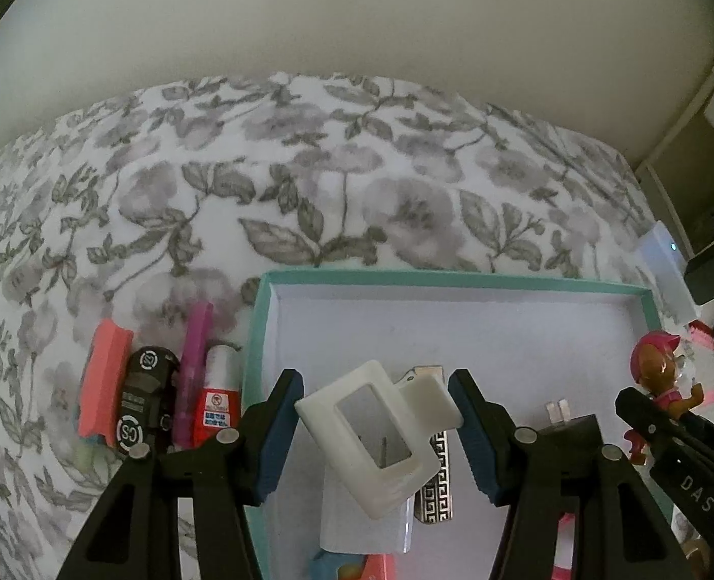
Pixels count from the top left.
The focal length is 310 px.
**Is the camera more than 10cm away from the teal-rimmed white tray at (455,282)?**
yes

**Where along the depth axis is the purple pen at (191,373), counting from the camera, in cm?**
roughly 14.5cm

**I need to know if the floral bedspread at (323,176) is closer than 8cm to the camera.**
no

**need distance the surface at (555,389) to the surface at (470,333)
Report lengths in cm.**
roughly 7.2cm

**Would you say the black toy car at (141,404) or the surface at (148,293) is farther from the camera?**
the surface at (148,293)

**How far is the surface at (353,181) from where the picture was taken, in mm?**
roughly 205mm

